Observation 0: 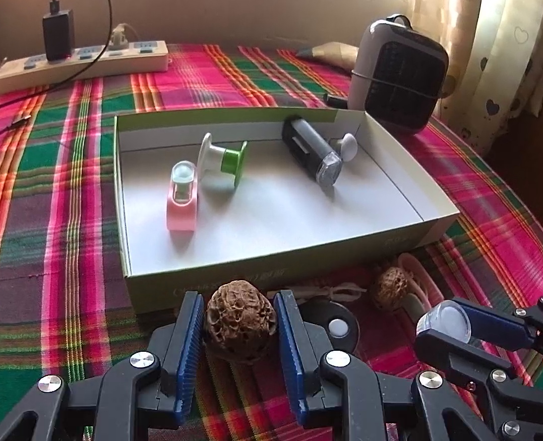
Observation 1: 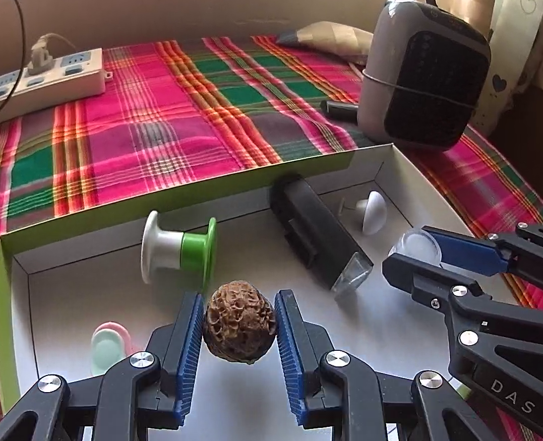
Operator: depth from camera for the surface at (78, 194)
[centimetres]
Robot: 16.8 cm
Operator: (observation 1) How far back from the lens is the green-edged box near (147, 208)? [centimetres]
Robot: 13.9 cm
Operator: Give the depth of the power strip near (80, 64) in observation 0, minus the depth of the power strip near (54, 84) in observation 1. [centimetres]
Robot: 8.7 cm
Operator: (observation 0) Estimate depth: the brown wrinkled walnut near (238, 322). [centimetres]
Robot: 10.2 cm
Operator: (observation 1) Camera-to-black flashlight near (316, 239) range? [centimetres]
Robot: 15.0 cm
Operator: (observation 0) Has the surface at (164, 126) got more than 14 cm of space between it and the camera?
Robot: yep
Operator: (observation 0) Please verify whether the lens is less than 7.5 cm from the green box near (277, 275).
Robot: nope
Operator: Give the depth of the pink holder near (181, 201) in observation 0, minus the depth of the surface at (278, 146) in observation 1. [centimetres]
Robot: -5.1 cm
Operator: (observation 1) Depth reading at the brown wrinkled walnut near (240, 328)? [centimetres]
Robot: 10.2 cm
